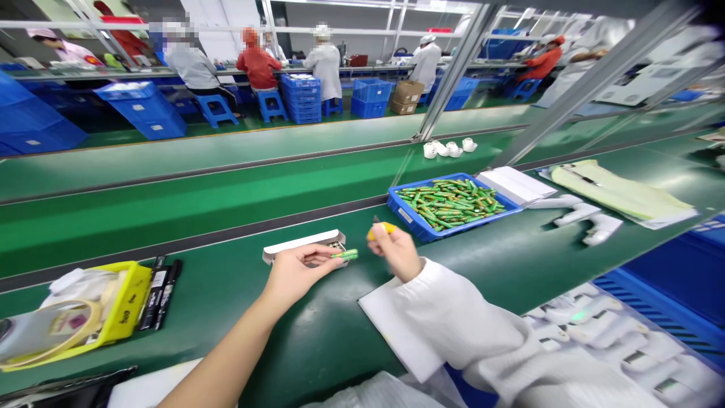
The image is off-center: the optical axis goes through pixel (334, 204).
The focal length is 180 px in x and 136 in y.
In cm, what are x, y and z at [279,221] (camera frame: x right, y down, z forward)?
(-13.3, 5.5, 42.7)

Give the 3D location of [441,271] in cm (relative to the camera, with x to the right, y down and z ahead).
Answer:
(15.5, 12.8, 25.7)

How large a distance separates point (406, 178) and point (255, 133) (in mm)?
715

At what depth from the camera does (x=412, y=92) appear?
3010 millimetres

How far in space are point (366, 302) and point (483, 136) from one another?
104.2 centimetres

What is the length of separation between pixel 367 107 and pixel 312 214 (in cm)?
328.1

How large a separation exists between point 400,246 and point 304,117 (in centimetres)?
320.9

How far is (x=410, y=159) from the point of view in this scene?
0.85 m

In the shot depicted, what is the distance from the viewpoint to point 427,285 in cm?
23.7

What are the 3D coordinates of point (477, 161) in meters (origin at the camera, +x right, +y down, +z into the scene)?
(0.615, -0.245, 0.759)

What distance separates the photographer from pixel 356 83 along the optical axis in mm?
2642

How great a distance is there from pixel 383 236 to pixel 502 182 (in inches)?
15.69

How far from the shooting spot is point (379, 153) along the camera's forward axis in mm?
800

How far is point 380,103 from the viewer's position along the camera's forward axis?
9.192 feet

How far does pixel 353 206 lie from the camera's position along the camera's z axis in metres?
0.47

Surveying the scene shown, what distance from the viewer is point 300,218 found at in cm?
43.9

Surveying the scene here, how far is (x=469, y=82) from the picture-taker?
309.5cm
